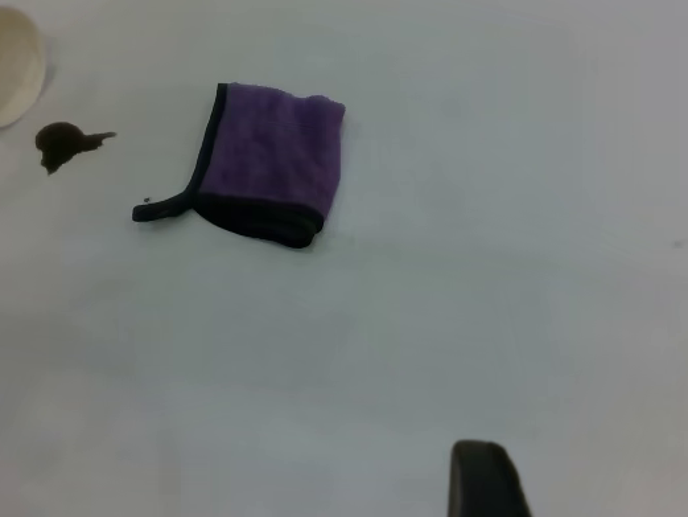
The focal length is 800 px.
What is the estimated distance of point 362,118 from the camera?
0.613 meters

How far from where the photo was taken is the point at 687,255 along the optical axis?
0.555 m

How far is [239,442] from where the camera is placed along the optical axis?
1.599ft

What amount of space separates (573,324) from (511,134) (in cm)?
15.7

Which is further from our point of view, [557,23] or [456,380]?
[557,23]

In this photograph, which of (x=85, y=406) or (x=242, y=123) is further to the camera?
(x=242, y=123)

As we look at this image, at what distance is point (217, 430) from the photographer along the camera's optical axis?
0.491 m

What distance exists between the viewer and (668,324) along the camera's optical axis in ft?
1.737

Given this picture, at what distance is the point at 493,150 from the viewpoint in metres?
0.598

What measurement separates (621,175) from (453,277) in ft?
0.487

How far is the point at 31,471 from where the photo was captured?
0.478 meters

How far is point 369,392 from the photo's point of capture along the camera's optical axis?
0.505m

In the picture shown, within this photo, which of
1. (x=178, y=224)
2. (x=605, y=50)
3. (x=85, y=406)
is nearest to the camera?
(x=85, y=406)

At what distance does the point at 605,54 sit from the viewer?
2.109ft

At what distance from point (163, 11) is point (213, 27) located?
1.82 inches

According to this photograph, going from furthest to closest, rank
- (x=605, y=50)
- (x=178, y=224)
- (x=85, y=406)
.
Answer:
(x=605, y=50) → (x=178, y=224) → (x=85, y=406)

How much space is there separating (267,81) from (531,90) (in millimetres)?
203

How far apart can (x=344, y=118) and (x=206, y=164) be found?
0.113 m

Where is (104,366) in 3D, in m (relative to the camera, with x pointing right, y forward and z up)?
(-0.154, 0.512, -0.070)

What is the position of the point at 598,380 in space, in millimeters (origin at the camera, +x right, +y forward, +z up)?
(159, 510, -76)

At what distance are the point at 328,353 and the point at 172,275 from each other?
0.398 feet

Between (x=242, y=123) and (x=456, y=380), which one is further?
(x=242, y=123)

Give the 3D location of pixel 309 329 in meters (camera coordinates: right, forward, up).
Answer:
(-0.023, 0.525, -0.047)
